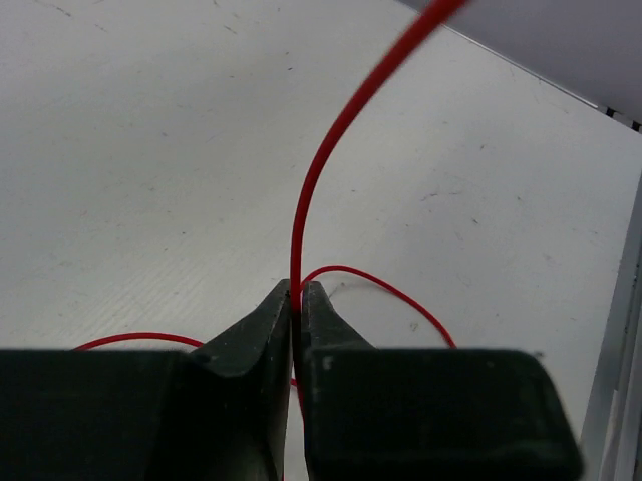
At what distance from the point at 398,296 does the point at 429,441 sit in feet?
0.696

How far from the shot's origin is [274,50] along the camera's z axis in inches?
13.44

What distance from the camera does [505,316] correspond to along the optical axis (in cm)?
24.4

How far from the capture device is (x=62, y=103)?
266 millimetres

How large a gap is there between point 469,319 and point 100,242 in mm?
220

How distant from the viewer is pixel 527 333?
241 mm

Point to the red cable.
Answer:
(316,170)

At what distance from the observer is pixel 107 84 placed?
28.3 centimetres

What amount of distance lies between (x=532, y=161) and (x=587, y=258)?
0.093 meters

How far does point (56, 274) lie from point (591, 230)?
1.188 ft

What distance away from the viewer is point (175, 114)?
280 millimetres

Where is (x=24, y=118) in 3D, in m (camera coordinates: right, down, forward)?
(-0.188, -0.082, 0.253)

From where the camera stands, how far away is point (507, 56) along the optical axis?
18.33 inches

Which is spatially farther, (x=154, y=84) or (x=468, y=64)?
(x=468, y=64)

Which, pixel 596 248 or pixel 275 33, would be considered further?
pixel 275 33

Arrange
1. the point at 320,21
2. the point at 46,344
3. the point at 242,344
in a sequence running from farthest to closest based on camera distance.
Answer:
the point at 320,21, the point at 46,344, the point at 242,344

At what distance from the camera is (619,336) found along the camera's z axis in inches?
10.16

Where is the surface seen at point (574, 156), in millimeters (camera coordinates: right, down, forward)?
(230, -77, 344)
